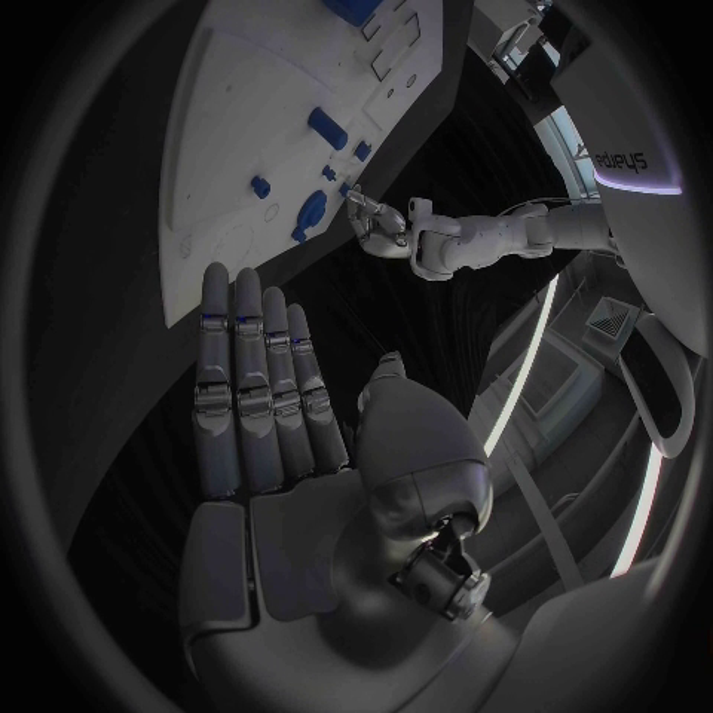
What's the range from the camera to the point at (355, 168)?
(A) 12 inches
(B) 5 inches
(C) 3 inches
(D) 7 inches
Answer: (A)
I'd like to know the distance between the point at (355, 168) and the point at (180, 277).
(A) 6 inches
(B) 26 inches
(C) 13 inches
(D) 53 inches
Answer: (C)
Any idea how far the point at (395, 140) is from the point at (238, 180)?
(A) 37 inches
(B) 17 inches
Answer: (B)
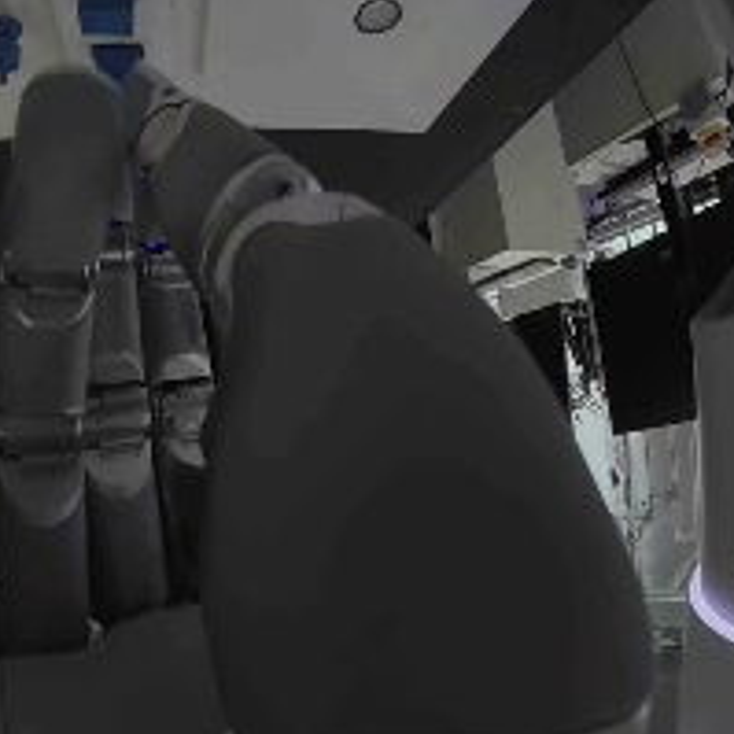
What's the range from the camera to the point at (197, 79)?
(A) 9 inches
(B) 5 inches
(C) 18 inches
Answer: (A)
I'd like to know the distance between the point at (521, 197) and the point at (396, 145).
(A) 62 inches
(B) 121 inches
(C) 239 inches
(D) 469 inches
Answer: (A)
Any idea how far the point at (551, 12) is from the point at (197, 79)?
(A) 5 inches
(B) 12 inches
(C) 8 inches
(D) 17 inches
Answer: (C)
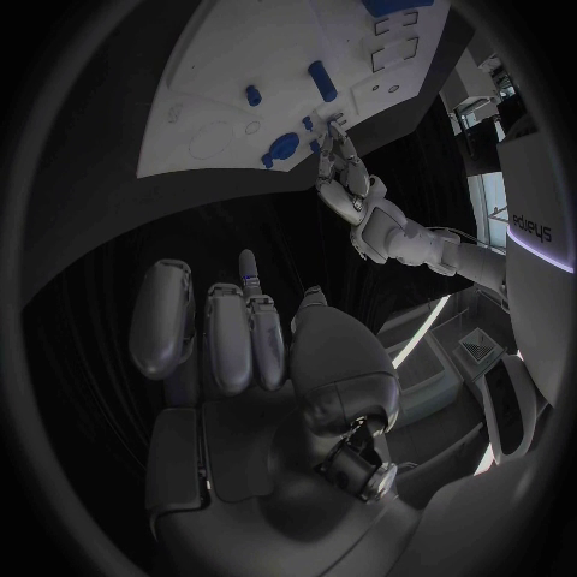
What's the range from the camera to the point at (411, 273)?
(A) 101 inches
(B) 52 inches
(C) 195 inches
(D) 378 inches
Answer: (B)
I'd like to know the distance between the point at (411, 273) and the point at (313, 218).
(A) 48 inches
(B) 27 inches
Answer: (A)
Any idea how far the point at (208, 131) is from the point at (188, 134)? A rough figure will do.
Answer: 1 inch
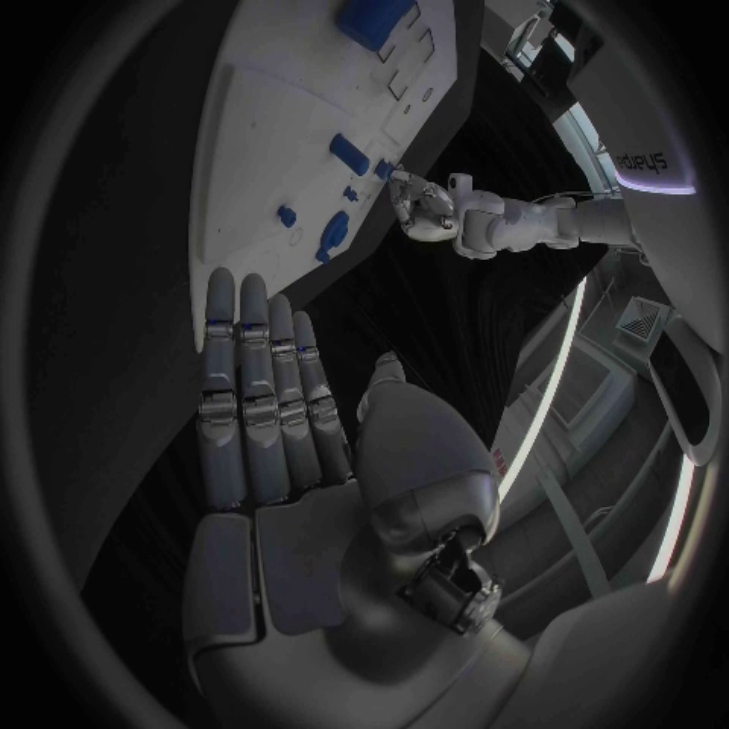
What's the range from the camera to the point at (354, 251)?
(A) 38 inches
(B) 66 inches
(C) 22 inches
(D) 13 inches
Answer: (C)
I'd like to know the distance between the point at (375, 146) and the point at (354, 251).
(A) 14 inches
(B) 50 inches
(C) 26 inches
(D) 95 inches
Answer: (A)
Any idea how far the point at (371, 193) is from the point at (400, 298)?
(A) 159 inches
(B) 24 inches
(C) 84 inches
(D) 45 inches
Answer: (B)
